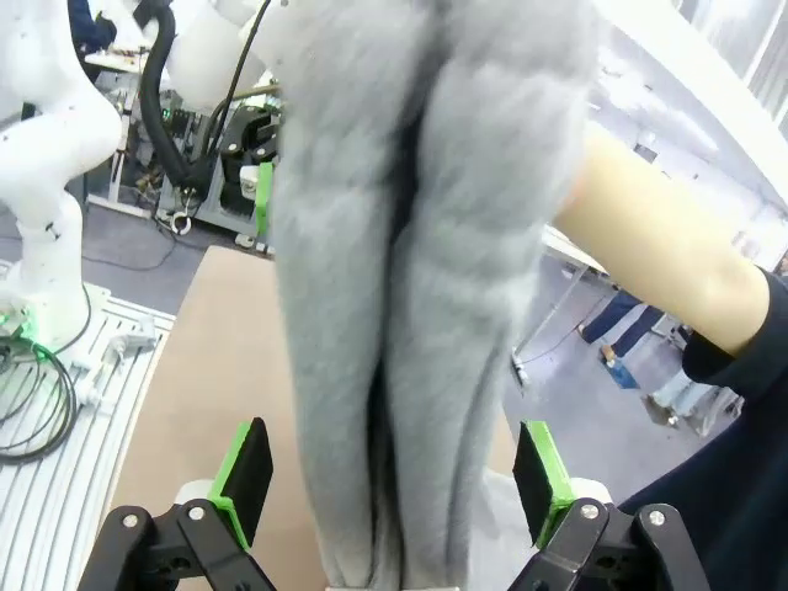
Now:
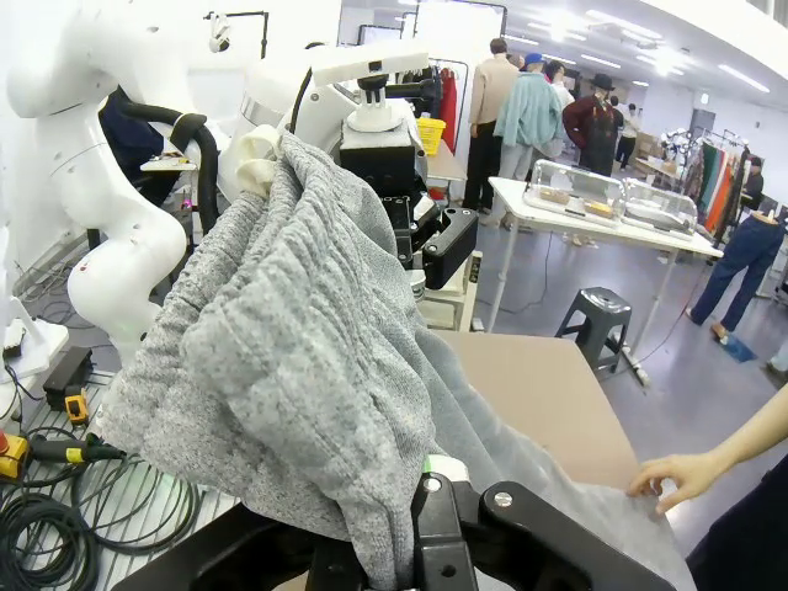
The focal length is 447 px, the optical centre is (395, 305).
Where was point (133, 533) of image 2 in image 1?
[5, 439]
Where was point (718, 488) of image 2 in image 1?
hidden
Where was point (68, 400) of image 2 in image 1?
out of view
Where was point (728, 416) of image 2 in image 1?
[600, 435]
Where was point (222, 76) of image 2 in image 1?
out of view
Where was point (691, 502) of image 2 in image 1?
hidden
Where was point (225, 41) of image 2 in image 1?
out of view
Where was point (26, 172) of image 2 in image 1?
out of view
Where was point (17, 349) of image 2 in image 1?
out of view
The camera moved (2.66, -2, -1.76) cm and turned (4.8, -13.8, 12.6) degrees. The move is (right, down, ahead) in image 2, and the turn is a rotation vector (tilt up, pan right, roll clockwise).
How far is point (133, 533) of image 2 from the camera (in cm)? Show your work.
Match in image 1: (5, 439)
Lens distortion: too large to triangulate
Depth ≈ 55.4 cm
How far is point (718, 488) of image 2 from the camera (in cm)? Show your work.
Match in image 1: hidden, so can't triangulate
Depth ≈ 159.1 cm
